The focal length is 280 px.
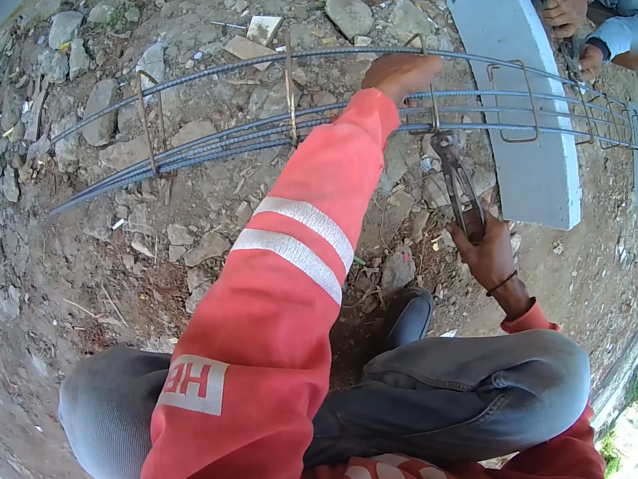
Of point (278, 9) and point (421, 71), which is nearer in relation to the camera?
point (421, 71)

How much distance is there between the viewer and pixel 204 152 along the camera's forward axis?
11.71 inches

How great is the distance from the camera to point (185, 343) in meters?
0.173

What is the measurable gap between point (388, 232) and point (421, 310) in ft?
0.570

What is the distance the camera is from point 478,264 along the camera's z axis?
347mm

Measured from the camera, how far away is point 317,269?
0.683 ft

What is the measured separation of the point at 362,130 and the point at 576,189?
1.728 ft

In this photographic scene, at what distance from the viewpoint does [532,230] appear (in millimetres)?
648

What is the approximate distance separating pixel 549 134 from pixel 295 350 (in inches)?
22.72

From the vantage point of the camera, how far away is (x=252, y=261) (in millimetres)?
190

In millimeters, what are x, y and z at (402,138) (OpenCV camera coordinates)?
(164, -201, 517)

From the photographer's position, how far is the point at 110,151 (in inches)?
16.25

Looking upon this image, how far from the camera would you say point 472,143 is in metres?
0.549

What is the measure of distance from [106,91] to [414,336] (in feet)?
2.636

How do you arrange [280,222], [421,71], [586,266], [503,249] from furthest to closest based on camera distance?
[586,266]
[503,249]
[421,71]
[280,222]

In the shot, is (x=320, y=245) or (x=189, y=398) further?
(x=320, y=245)

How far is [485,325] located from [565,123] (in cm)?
56.2

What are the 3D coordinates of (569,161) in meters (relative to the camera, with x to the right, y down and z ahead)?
(0.491, -0.159, 0.372)

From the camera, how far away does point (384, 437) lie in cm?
29.1

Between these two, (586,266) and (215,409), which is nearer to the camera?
(215,409)

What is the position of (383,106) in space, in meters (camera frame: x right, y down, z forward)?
(0.063, -0.132, 0.252)

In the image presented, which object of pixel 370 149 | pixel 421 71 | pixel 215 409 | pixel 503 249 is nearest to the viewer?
pixel 215 409

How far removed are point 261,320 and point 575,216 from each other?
621 mm
